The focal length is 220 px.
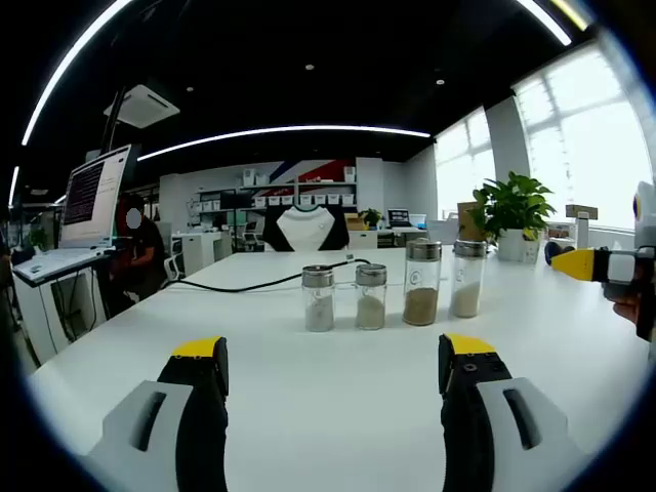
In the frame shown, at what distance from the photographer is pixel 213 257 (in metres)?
3.180

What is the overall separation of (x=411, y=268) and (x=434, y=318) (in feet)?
0.301

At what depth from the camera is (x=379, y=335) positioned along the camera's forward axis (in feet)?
0.909

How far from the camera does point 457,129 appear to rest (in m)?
2.999

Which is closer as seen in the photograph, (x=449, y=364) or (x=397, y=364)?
(x=449, y=364)

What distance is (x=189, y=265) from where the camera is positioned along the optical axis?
2.765 meters

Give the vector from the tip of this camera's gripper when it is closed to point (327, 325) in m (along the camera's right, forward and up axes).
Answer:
(-0.008, 0.171, -0.066)

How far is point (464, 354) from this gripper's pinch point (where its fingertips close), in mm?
79

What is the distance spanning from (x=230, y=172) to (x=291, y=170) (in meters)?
1.633

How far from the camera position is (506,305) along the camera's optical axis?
0.998 ft

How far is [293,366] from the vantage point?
0.692ft

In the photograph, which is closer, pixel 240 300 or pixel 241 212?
pixel 240 300

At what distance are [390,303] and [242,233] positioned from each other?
15.786 feet

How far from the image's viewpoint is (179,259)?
278.0 centimetres

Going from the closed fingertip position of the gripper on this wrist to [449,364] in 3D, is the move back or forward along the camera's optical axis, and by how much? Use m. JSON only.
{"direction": "back", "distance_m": 0.044}

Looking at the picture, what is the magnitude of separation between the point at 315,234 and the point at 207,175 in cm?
507.7

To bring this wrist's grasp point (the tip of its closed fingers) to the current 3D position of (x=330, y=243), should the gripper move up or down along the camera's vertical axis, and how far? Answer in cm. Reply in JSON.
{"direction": "up", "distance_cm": 5.6}

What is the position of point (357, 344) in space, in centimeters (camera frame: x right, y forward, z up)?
(2.9, 25.7, -13.0)

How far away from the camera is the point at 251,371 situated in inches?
7.62

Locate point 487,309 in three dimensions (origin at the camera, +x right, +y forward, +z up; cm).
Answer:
(28.1, 31.2, -11.9)

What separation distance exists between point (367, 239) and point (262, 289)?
8.201 ft

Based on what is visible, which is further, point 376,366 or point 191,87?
point 191,87

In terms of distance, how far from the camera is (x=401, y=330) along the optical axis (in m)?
0.287

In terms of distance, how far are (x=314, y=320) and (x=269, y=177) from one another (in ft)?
17.615

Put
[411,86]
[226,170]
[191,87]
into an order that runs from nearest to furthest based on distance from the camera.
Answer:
[191,87] < [411,86] < [226,170]

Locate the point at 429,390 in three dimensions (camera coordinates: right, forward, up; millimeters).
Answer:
(91, 157, -139)

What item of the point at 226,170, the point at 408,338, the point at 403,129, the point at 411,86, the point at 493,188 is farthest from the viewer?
the point at 226,170
